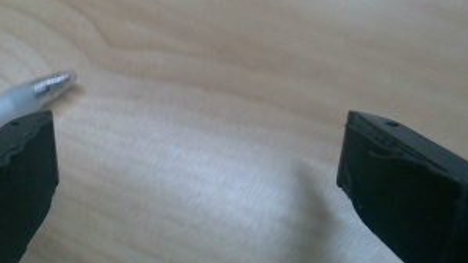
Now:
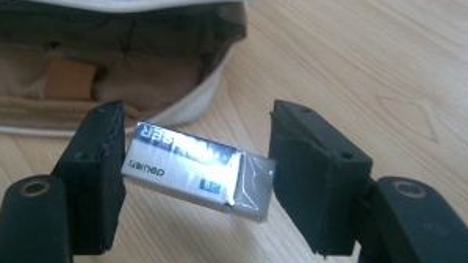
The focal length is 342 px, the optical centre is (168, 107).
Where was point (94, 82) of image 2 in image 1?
out of view
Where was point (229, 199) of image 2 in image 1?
out of view
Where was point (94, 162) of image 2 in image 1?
on the gripper
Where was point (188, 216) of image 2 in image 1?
out of view
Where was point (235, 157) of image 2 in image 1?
out of view
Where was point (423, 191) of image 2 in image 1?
on the gripper
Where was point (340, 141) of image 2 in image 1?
on the gripper
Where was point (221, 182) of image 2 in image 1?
out of view
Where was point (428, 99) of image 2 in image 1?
out of view
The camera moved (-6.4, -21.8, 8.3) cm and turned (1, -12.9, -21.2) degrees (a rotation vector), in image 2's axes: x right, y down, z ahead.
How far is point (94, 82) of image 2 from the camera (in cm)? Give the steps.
Same point in image 1: out of view, so can't triangulate
Estimated depth ≈ 16.6 cm
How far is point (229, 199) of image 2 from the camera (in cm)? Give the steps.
Same point in image 1: out of view, so can't triangulate
Estimated depth ≈ 7.8 cm
